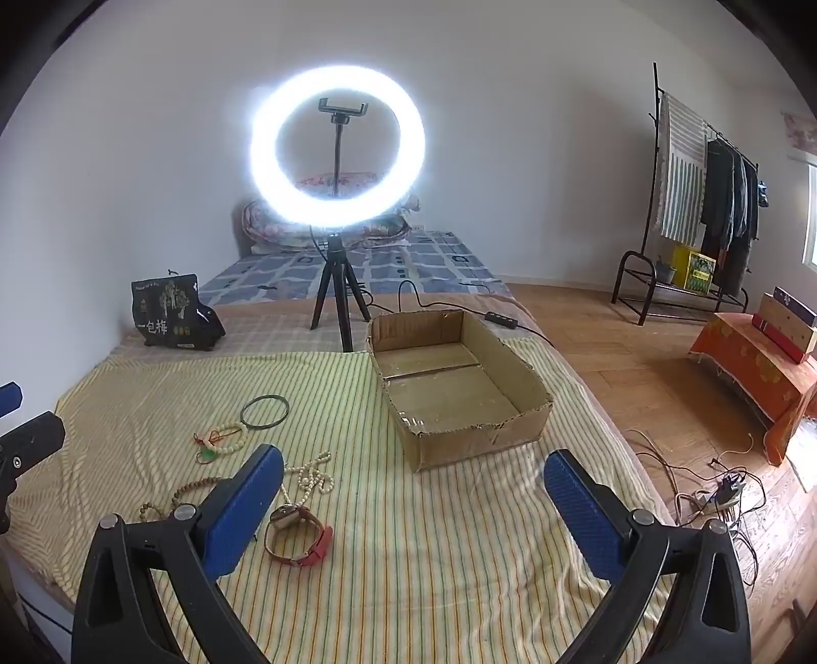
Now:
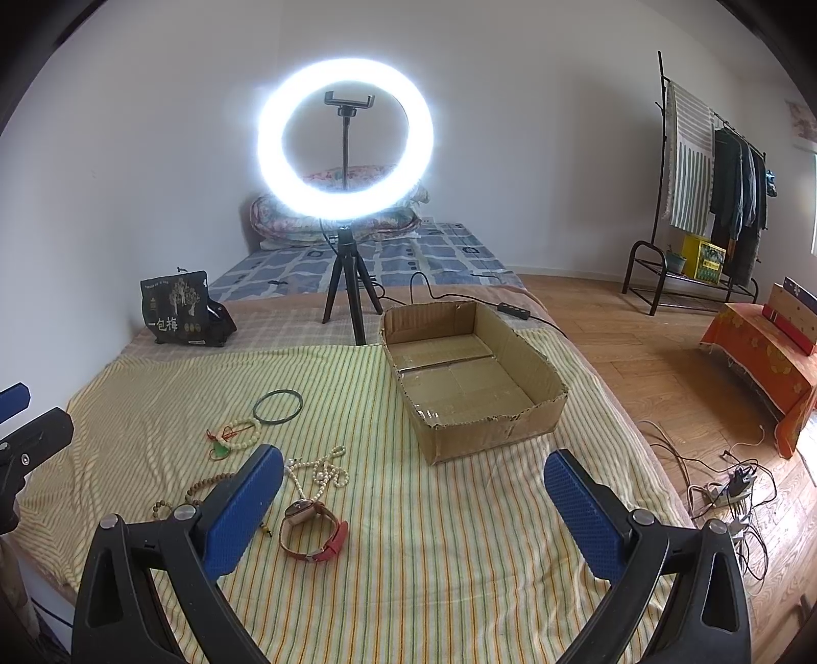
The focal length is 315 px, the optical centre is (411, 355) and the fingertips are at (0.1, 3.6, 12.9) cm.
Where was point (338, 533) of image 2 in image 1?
[323, 538]
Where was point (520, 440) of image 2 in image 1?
[504, 448]
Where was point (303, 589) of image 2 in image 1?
[287, 593]
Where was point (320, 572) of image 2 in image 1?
[304, 576]
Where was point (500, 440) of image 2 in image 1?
[484, 448]
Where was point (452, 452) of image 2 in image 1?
[436, 460]
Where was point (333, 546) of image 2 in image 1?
[317, 551]
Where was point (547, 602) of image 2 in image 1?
[531, 608]
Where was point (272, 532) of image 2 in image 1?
[257, 536]
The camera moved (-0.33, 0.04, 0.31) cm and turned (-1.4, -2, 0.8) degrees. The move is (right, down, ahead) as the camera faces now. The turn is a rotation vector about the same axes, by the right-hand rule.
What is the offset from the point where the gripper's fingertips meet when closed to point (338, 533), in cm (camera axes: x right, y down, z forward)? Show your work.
Same point in image 1: (323, 538)
Lens distortion: too large to triangulate
Depth by eye ≈ 23.7 cm
Right of the camera ≈ -6.3 cm
Down from the camera ≈ 15.4 cm
Offset = (right, down, depth) - fingertips = (-6.3, 15.4, 23.7) - (0.1, 3.6, 12.9) = (-6.4, 11.8, 10.8) cm
Is that point where the fingertips would close? no
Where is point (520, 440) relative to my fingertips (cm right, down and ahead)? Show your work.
Same point in image 1: (504, 448)
Lens distortion: small
Without the rotation = (504, 448) rotated by (1.4, 2, -0.8) degrees = (517, 439)
Disparity in x = 517 - 520 = -3 px, too small to triangulate
Depth by eye ≈ 32.7 cm
Right of the camera ≈ 12.2 cm
Down from the camera ≈ 9.5 cm
Offset = (right, down, depth) - fingertips = (12.2, 9.5, 32.7) - (0.1, 3.6, 12.9) = (12.1, 5.9, 19.8) cm
Is that point where the fingertips would close? no
